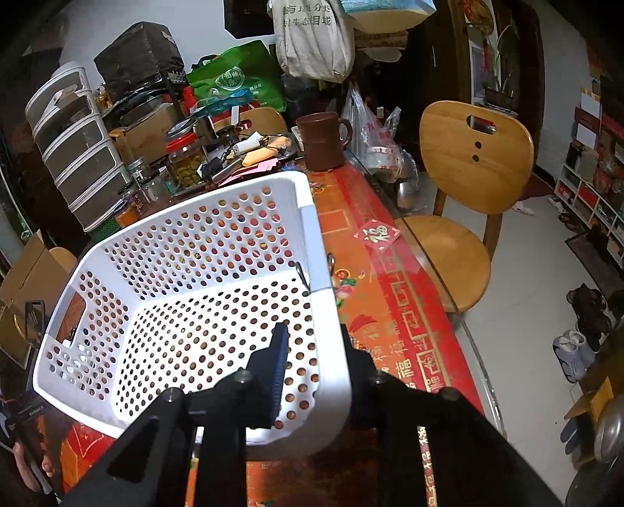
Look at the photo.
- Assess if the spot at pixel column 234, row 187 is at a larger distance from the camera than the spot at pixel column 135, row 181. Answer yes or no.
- No
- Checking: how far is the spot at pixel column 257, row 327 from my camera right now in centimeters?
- ~23.1 centimeters
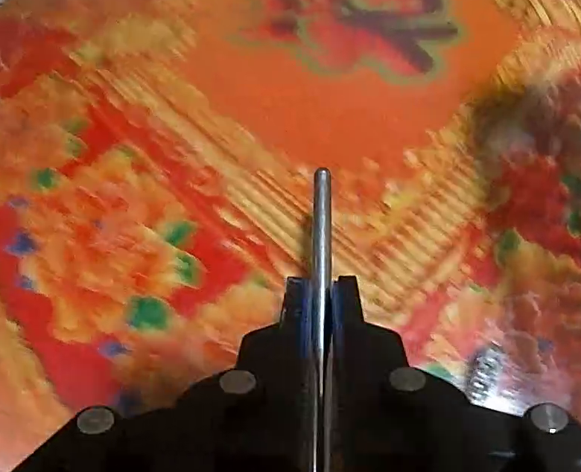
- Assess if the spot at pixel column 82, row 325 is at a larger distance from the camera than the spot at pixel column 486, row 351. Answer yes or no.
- Yes
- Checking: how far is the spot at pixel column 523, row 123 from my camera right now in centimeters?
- ~18.6 centimeters
